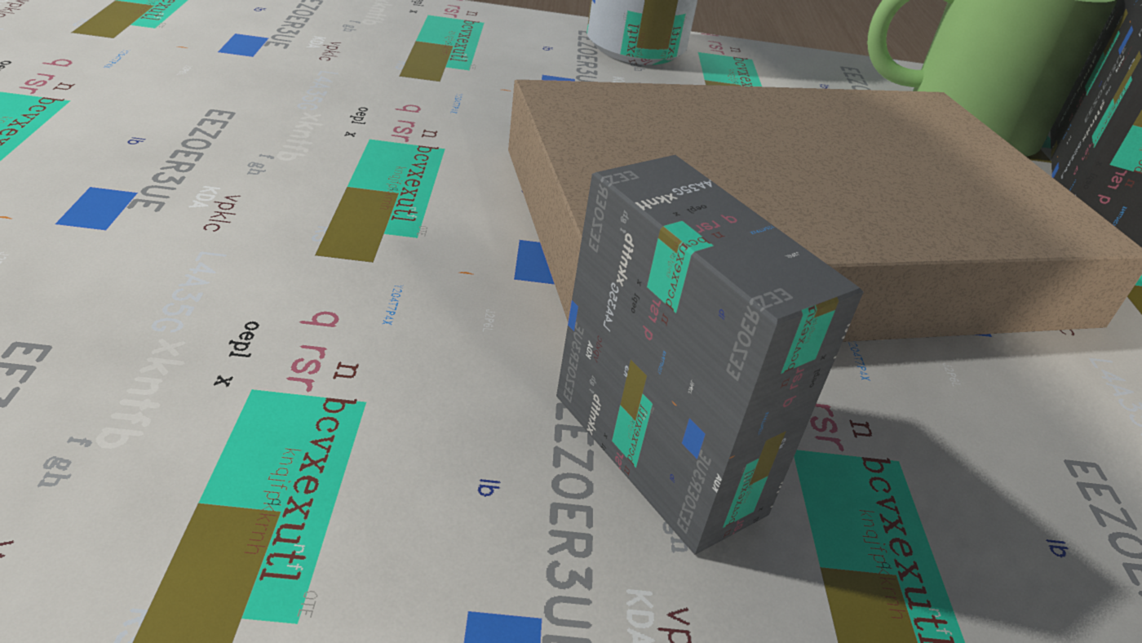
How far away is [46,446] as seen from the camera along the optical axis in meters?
0.233

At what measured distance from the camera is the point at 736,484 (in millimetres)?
219

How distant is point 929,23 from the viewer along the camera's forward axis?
3.749 metres

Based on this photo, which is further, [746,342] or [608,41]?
[608,41]

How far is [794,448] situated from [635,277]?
63 mm

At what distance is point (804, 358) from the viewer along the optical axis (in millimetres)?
199

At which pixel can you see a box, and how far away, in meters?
(843, 197), 0.329 meters

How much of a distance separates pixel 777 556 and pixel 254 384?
16.2 centimetres

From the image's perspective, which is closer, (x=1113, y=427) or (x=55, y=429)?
(x=55, y=429)

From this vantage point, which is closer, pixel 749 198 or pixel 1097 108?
pixel 749 198

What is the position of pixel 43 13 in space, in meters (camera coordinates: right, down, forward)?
(-0.279, -0.163, 0.453)

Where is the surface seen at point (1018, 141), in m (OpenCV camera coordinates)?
(0.241, -0.097, 0.461)

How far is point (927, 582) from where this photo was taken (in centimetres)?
23.5

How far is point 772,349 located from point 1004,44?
0.336m

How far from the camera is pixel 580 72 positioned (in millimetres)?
483

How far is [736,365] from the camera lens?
7.72 inches

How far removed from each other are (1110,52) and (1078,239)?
0.163 meters

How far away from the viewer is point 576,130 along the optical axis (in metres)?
0.345
